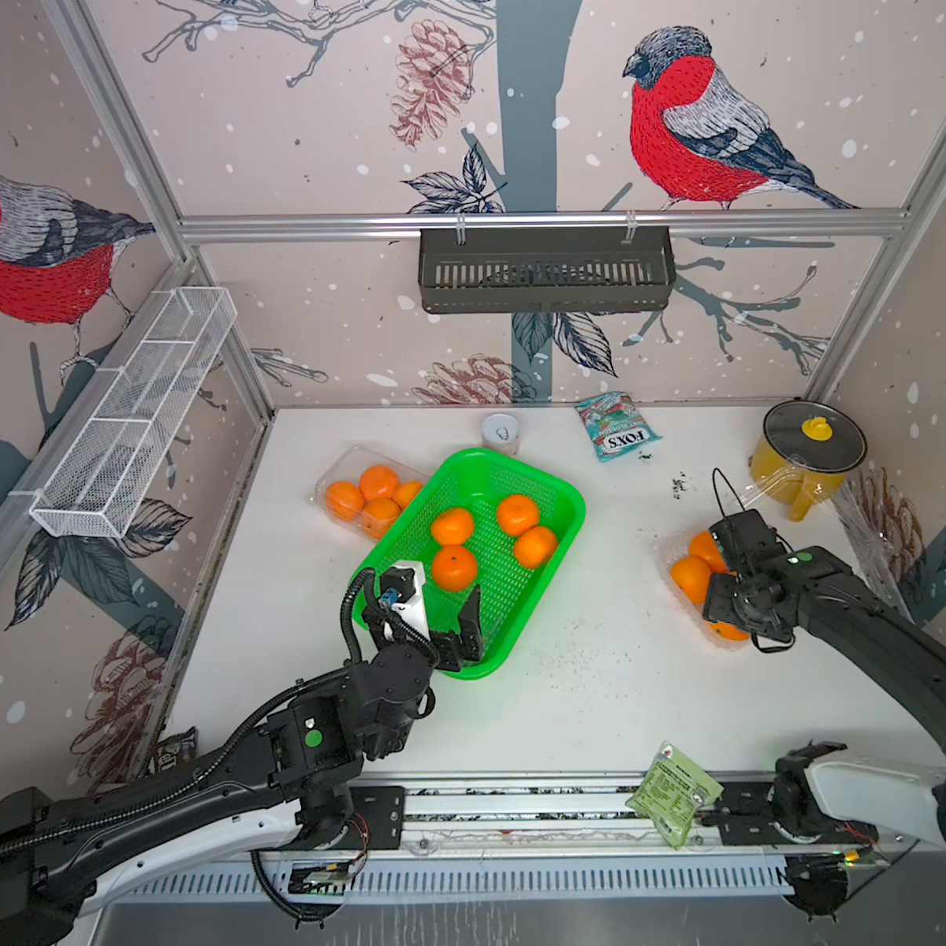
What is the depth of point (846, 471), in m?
0.967
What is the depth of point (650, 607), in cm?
94.3
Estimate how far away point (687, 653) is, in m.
0.900
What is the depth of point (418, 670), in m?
0.543
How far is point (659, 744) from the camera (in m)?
0.807
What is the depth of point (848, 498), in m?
1.133
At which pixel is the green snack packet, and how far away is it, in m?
(671, 796), 0.754 m
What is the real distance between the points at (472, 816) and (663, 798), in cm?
25.3
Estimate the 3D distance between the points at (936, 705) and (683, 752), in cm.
42.2
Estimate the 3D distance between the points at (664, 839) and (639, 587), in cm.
35.5
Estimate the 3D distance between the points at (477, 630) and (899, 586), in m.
0.798
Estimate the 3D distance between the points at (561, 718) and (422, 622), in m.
0.335
